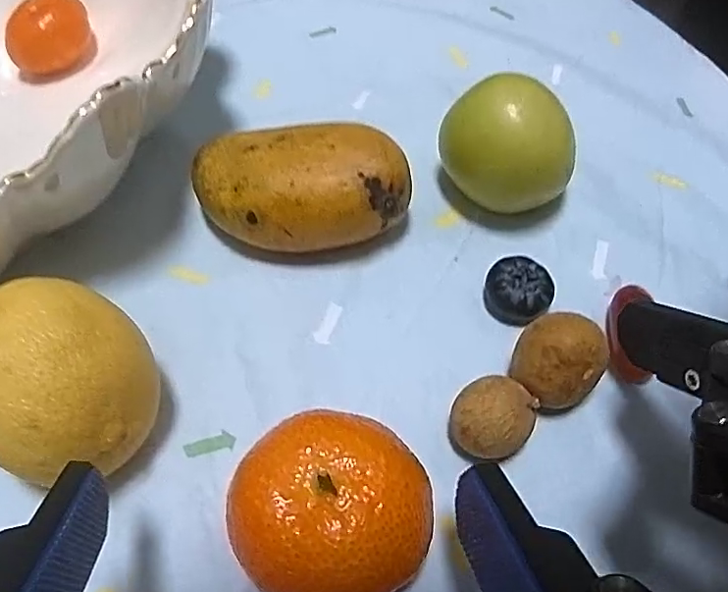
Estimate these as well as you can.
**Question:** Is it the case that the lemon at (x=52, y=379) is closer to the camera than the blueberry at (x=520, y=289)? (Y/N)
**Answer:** Y

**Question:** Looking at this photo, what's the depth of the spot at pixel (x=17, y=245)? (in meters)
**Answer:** It's roughly 0.163m from the lens.

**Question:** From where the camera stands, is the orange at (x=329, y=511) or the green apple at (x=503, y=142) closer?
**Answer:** The orange is closer.

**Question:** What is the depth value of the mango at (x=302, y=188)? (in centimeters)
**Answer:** Roughly 17.7cm from the viewpoint.

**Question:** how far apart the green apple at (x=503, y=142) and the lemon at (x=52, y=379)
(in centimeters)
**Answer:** Estimated: 14.7cm.

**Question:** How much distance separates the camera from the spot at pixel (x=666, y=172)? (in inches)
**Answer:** About 8.8in.

